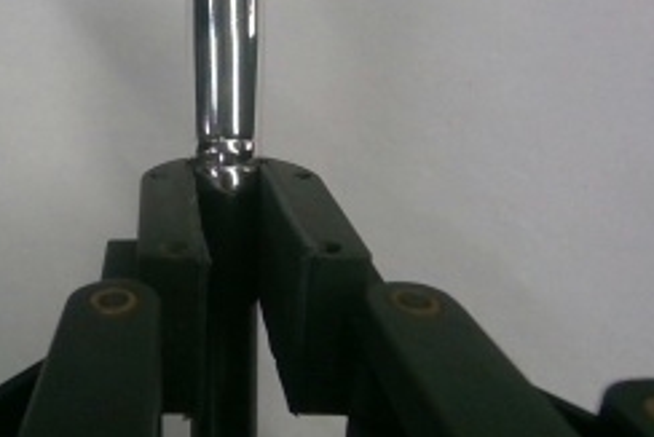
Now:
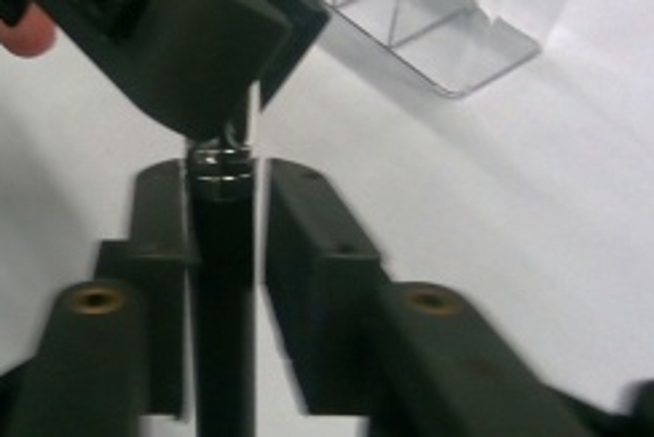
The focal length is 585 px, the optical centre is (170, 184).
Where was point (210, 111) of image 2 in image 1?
moved
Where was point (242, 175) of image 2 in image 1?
moved
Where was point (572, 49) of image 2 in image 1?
out of view
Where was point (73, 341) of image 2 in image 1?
on the gripper
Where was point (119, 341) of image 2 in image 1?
on the gripper
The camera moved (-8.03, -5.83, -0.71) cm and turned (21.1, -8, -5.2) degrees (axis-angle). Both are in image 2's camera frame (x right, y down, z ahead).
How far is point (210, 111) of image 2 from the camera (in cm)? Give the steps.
In image 1: it moved, so can't triangulate
Estimated depth ≈ 8.6 cm
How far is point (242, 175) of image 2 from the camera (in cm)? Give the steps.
In image 1: it moved, so can't triangulate
Estimated depth ≈ 8.7 cm
